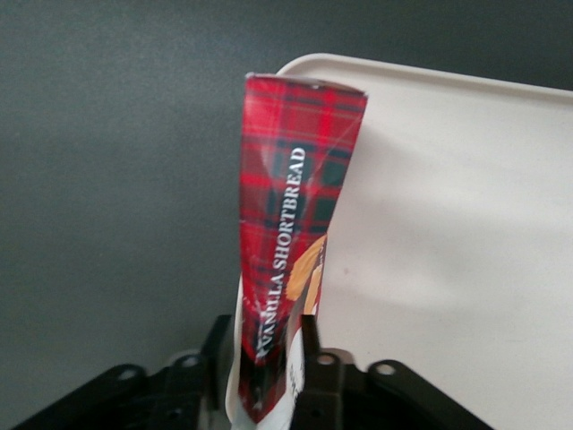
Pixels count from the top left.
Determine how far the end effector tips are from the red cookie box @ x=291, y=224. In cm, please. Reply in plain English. My estimate: 7.2 cm.
